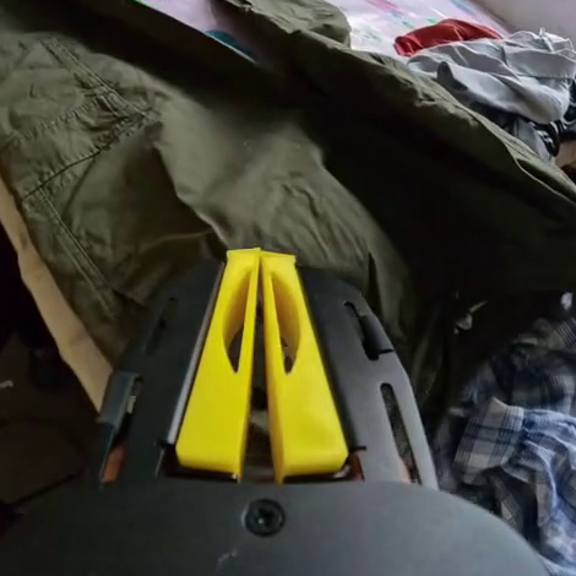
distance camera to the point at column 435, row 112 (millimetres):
259
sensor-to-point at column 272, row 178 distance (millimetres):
237
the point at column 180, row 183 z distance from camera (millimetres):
235
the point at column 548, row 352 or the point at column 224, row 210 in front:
point at column 224, row 210
